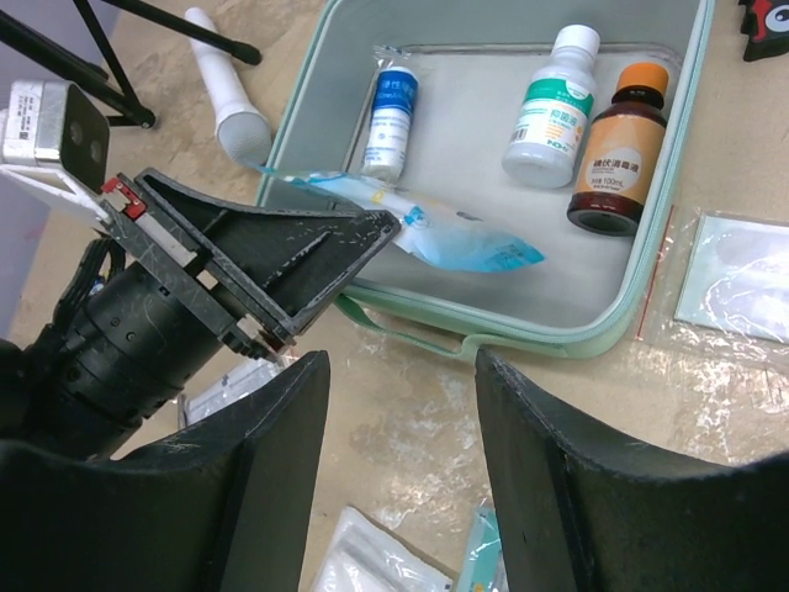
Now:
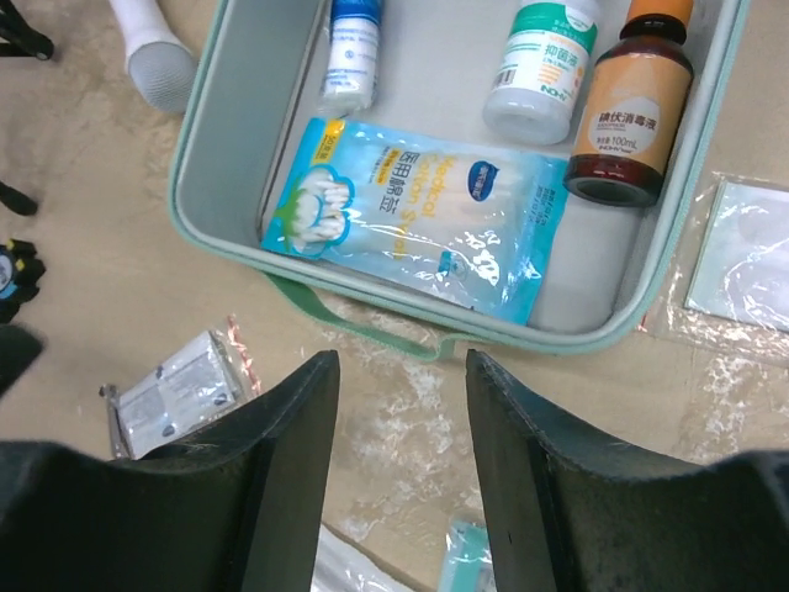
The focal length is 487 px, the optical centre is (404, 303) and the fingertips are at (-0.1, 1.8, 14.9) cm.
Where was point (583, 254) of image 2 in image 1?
[585, 274]
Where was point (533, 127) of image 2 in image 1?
[542, 173]
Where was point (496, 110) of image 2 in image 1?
[512, 160]
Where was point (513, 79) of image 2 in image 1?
[525, 136]
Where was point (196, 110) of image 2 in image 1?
[274, 162]
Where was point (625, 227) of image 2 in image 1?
[619, 251]
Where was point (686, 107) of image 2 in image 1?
[660, 154]
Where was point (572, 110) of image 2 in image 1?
[574, 159]
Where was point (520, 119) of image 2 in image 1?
[532, 166]
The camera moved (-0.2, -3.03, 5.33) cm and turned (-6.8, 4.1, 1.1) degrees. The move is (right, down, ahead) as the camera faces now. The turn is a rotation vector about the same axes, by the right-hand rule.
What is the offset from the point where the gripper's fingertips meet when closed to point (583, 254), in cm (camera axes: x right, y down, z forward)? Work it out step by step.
Match in image 1: (585, 274)
Lens distortion: small
Without the rotation = (585, 274) rotated by (6.8, -4.1, -1.1) degrees = (547, 214)
Parallax in y = 214 - 254 = -40 px
Pixels from centre = 214 - 303 = -89 px
Depth = (focal length * move down - pixels from centre * move ahead) / parallax = (487 * (-3.03) - (-89) * 5.33) / (-40) = (-1475.61 - (-474.37)) / (-40) = -1001.24 / (-40) = 25.0 cm
Right of the camera = (x - centre x) * depth / focal length = (583 - 404) * 25.0 / 487 = 9.2 cm
Down from the camera = (y - centre y) * depth / focal length = (254 - 303) * 25.0 / 487 = -2.5 cm
Offset = (right, down, depth) - fingertips = (9.2, -2.5, 25.0) - (-0.1, 1.8, 14.9) = (9.3, -4.3, 10.1) cm
Would the fingertips close on that exact spot? no
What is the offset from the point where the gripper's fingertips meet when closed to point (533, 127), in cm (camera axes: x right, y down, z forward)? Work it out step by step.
Match in image 1: (542, 173)
Lens distortion: small
Without the rotation = (542, 173) rotated by (6.8, -4.1, -1.1) degrees = (507, 109)
Parallax in x = 507 - 533 = -26 px
Pixels from centre = 507 - 404 = 103 px
Depth = (focal length * move right - pixels from centre * move ahead) / parallax = (487 * (-0.2) - 103 * 5.33) / (-26) = (-97.4 - 548.99) / (-26) = -646.39 / (-26) = 24.9 cm
Right of the camera = (x - centre x) * depth / focal length = (533 - 404) * 24.9 / 487 = 6.6 cm
Down from the camera = (y - centre y) * depth / focal length = (127 - 303) * 24.9 / 487 = -9.0 cm
Offset = (right, down, depth) - fingertips = (6.6, -9.0, 24.9) - (-0.1, 1.8, 14.9) = (6.7, -10.8, 10.0) cm
Would the fingertips close on that exact spot? no
